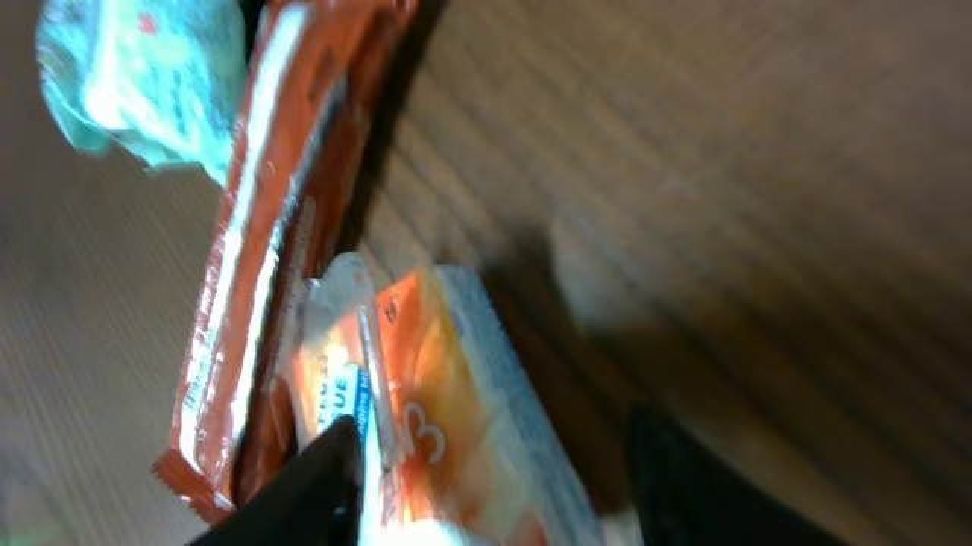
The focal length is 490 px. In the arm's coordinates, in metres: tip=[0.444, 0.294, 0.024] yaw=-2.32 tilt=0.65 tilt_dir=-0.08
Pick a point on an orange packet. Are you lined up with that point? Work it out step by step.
Orange packet: pixel (441, 410)
Going straight down, the gripper lands at: (480, 451)
Error right in the picture ~ -0.010 m
Error up in the picture ~ 0.007 m
Picture right, in the arm's axes = (cos(yaw), sin(yaw)) = (cos(-2.32), sin(-2.32)) = (-0.681, -0.732)
Picture up, in the arm's axes = (-sin(yaw), cos(yaw)) = (0.732, -0.681)
Move = error right * picture right + error up * picture up = -0.010 * (-0.681, -0.732) + 0.007 * (0.732, -0.681) = (0.012, 0.003) m
New position = tip + move = (0.444, 0.294) + (0.012, 0.003) = (0.456, 0.297) m
Length of the move = sqrt(0.012**2 + 0.003**2) = 0.012 m
Lined up (within 0.02 m)? 0.012 < 0.02, so yes
